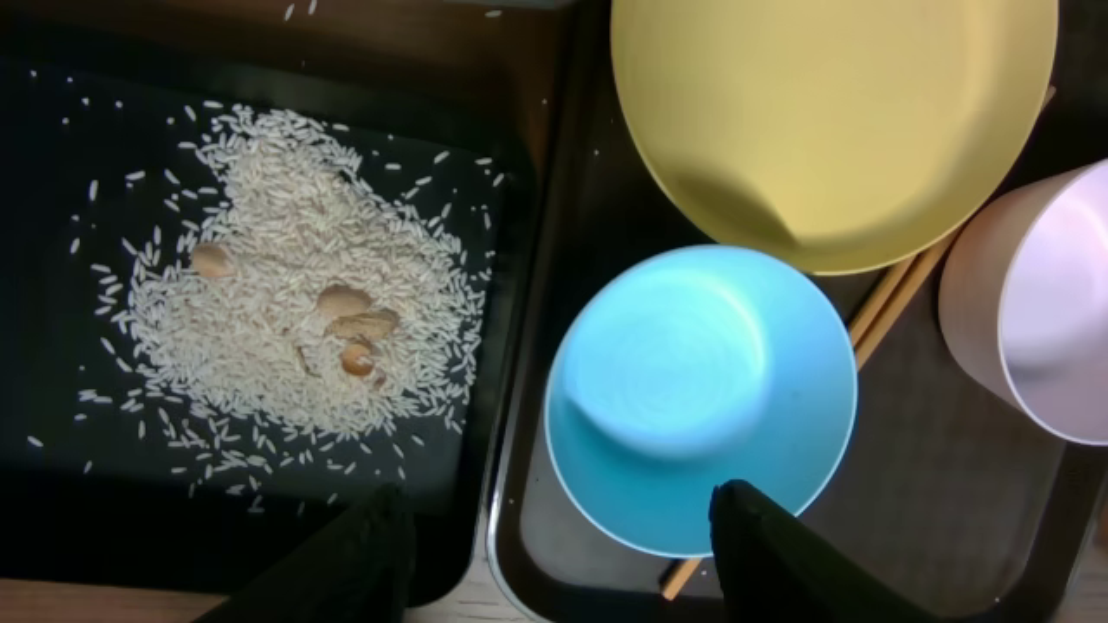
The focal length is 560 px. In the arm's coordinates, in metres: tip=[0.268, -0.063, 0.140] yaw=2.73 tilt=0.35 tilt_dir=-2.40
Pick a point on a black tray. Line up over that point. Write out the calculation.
Black tray: at (956, 504)
Spot straight below the gripper: (506, 346)
Gap right in the picture ≈ 0.227 m
Gap up in the picture ≈ -0.088 m
Picture right, in the arm's axes = (cos(yaw), sin(yaw)) = (cos(2.73), sin(2.73)) = (-0.916, 0.400)
Picture up, in the arm's axes = (-sin(yaw), cos(yaw)) = (-0.400, -0.916)
Move = gap right * picture right + gap up * picture up = 0.227 * (-0.916, 0.400) + (-0.088) * (-0.400, -0.916) = (-0.173, 0.171) m
Goal = tip + move = (0.268, -0.063) + (-0.173, 0.171) = (0.095, 0.108) m
Distance to move = sqrt((-0.173)^2 + 0.171^2) = 0.243 m
Lined up already (within 0.02 m)? 0.243 >= 0.02, so no
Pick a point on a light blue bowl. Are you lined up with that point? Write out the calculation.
Light blue bowl: at (702, 383)
Spot straight below the gripper: (506, 346)
Gap right in the picture ≈ 0.085 m
Gap up in the picture ≈ -0.018 m
Picture right, in the arm's axes = (cos(yaw), sin(yaw)) = (cos(2.73), sin(2.73)) = (-0.916, 0.400)
Picture up, in the arm's axes = (-sin(yaw), cos(yaw)) = (-0.400, -0.916)
Move = gap right * picture right + gap up * picture up = 0.085 * (-0.916, 0.400) + (-0.018) * (-0.400, -0.916) = (-0.071, 0.050) m
Goal = tip + move = (0.268, -0.063) + (-0.071, 0.050) = (0.197, -0.013) m
Distance to move = sqrt((-0.071)^2 + 0.050^2) = 0.087 m
Lined up (within 0.02 m)? 0.087 >= 0.02, so no
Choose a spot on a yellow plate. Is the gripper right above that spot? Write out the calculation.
Yellow plate: at (833, 115)
Spot straight below the gripper: (506, 346)
Gap right in the picture ≈ 0.139 m
Gap up in the picture ≈ 0.098 m
Picture right, in the arm's axes = (cos(yaw), sin(yaw)) = (cos(2.73), sin(2.73)) = (-0.916, 0.400)
Picture up, in the arm's axes = (-sin(yaw), cos(yaw)) = (-0.400, -0.916)
Move = gap right * picture right + gap up * picture up = 0.139 * (-0.916, 0.400) + 0.098 * (-0.400, -0.916) = (-0.167, -0.034) m
Goal = tip + move = (0.268, -0.063) + (-0.167, -0.034) = (0.101, -0.097) m
Distance to move = sqrt((-0.167)^2 + (-0.034)^2) = 0.170 m
Lined up (within 0.02 m)? 0.170 >= 0.02, so no
